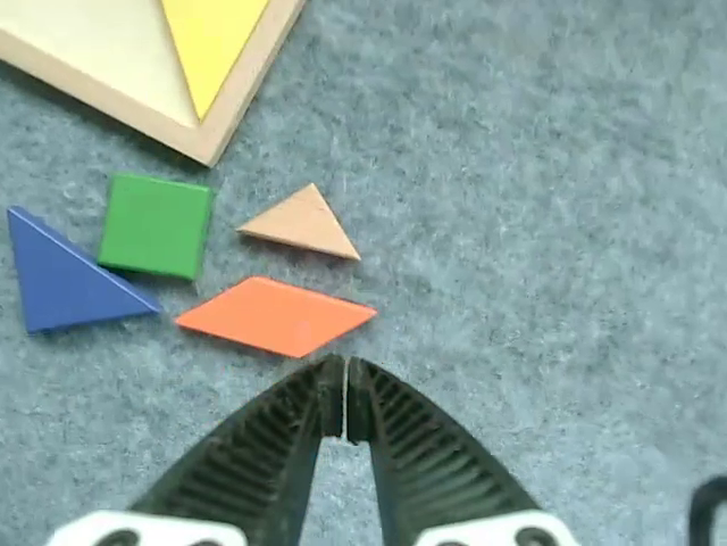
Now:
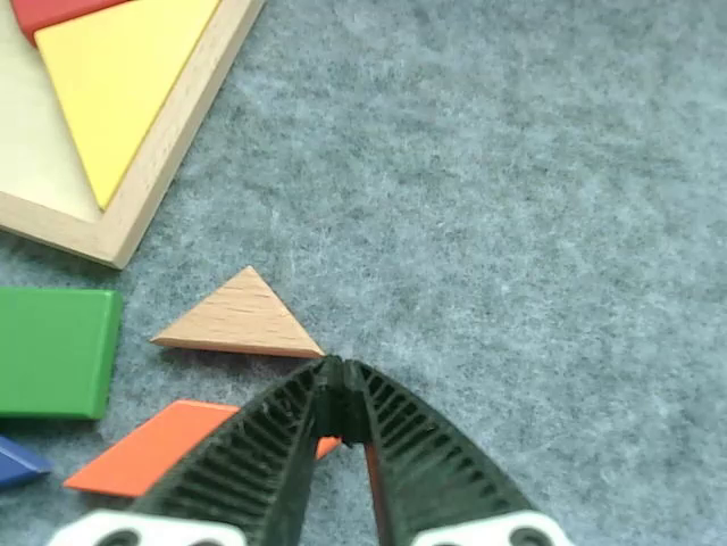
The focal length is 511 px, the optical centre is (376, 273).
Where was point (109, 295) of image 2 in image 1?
[205, 191]
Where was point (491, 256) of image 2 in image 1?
[498, 200]
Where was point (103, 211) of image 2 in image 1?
[201, 121]
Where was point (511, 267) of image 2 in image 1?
[512, 211]
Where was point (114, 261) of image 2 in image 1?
[207, 163]
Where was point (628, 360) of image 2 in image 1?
[582, 295]
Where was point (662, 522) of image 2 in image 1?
[574, 407]
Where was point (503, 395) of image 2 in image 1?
[484, 306]
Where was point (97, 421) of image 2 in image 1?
[194, 281]
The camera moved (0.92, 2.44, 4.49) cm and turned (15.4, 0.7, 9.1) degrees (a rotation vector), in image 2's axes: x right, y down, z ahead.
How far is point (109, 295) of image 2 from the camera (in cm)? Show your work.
In image 1: (205, 191)
Lens distortion: small
Without the rotation = (205, 191) rotated by (-15.4, -0.7, -9.1) degrees = (198, 357)
Disparity in x = 198 − 109 = 89 px
Pixels from centre = 198 − 376 = -178 px
Depth = (focal length × move right − pixels from centre × move ahead) ÷ disparity = (511 × 0.92 − (-178) × 4.49) ÷ 89 = (470.12 − (-799.22)) ÷ 89 = 1269.34 ÷ 89 = 14.3 cm
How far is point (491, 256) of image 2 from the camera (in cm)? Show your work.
In image 1: (498, 200)
Lens distortion: small
Without the rotation = (498, 200) rotated by (-15.4, -0.7, -9.1) degrees = (489, 320)
Disparity in y = 320 − 256 = 64 px
Pixels from centre = 320 − 273 = 47 px
Depth = (focal length × move down − pixels from centre × move ahead) ÷ disparity = (511 × 2.44 − 47 × 4.49) ÷ 64 = (1246.84 − 211.03) ÷ 64 = 1035.81 ÷ 64 = 16.2 cm
